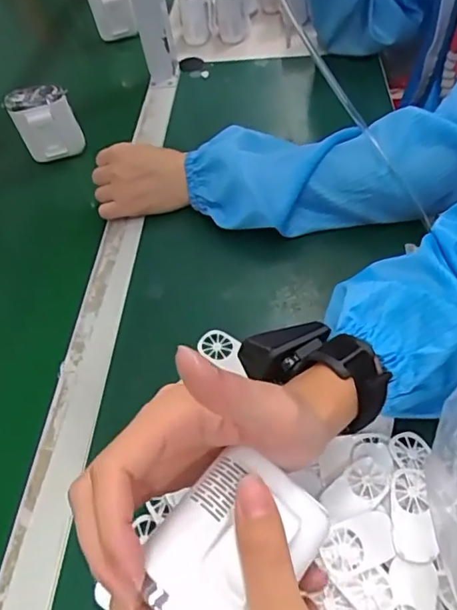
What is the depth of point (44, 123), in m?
0.62
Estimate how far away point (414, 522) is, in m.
0.33
